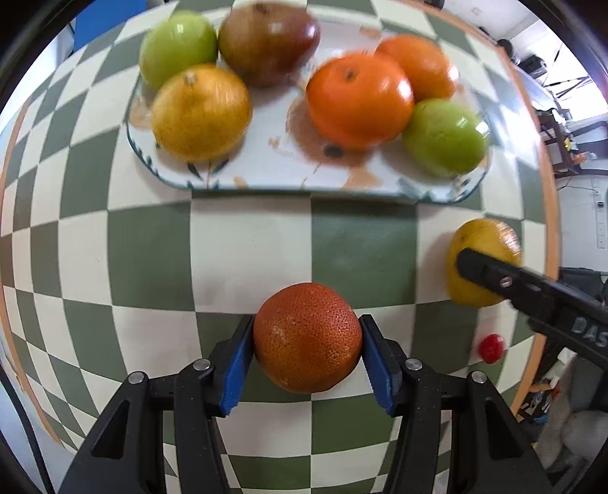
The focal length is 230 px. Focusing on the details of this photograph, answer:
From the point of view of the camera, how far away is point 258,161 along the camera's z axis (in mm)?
143

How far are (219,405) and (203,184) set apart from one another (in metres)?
0.119

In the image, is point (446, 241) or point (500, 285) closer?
point (500, 285)

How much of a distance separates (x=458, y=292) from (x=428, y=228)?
0.197ft

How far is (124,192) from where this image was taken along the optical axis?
14.4 centimetres

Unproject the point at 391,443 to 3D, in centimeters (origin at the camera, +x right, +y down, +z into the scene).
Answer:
(9.7, 20.8, 18.7)

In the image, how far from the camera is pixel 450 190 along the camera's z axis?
5.70 inches

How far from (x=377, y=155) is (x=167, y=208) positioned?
0.526 ft

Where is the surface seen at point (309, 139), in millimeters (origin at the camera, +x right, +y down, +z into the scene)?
(3, -83, 149)

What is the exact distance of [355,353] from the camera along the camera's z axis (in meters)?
0.100

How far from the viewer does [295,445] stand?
0.175m

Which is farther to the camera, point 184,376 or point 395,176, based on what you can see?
point 395,176

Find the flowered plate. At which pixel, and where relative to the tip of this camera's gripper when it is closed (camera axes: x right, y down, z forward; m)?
(266,184), offset (-0.024, -0.079, 0.004)

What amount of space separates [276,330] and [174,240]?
0.108 m

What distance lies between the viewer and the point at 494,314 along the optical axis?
0.188 meters

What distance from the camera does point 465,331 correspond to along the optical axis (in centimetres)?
18.4

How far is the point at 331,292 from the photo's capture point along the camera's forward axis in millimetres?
112

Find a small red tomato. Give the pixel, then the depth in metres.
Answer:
(491, 348), 0.162 metres
